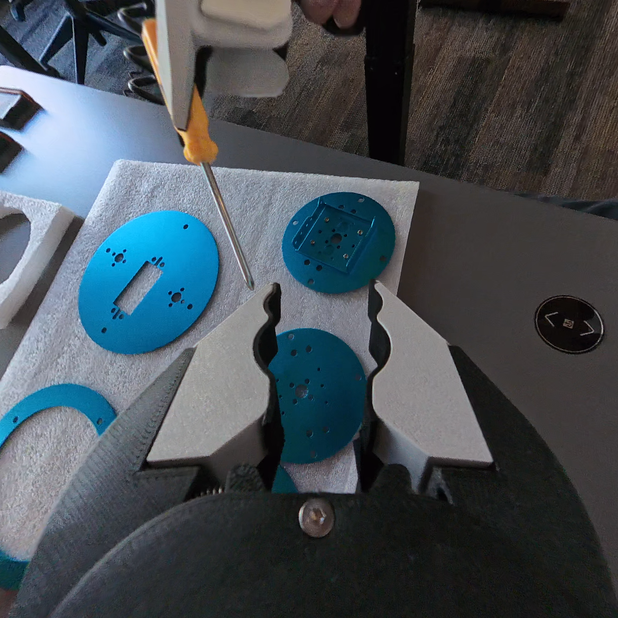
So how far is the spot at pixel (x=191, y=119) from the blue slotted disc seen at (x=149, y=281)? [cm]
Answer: The distance is about 13.0 cm.
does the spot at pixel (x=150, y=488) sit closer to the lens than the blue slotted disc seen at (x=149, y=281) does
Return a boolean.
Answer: true
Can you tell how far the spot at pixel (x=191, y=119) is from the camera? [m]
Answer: Approximately 0.155 m.
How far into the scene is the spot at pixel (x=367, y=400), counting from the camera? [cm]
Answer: 7.5 cm.
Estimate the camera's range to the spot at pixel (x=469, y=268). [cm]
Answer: Its depth is about 18.6 cm.
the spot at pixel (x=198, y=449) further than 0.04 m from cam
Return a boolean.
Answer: true
